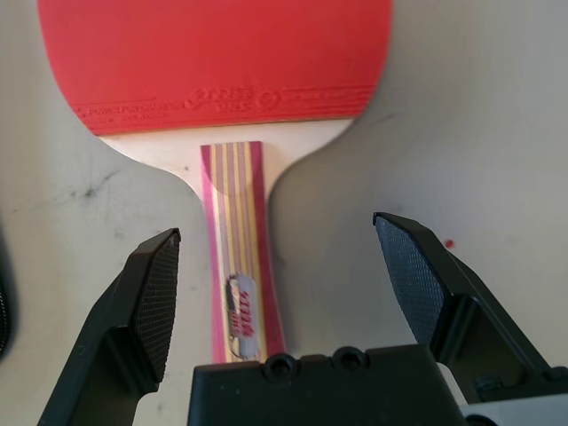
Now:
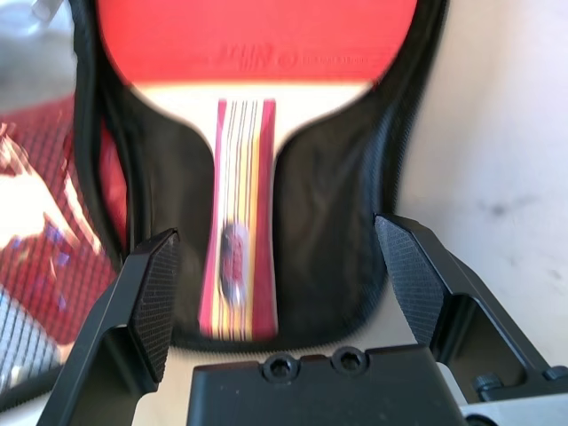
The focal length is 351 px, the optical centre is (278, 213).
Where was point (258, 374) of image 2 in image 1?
on the gripper
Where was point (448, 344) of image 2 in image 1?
on the gripper
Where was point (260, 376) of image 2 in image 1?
on the gripper
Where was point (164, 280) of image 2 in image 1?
on the gripper
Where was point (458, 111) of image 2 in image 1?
[34, 109]
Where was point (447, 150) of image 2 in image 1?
[39, 147]
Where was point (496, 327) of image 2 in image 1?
on the gripper
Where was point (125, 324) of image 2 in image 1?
on the gripper
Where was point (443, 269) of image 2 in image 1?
on the gripper
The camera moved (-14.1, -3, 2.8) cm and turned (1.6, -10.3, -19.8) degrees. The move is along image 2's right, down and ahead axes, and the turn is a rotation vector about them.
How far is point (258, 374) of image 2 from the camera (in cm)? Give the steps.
In image 1: it moves with the camera, so can't triangulate
Depth ~ 6.2 cm
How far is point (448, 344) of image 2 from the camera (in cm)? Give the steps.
In image 1: it moves with the camera, so can't triangulate
Depth ~ 8.6 cm
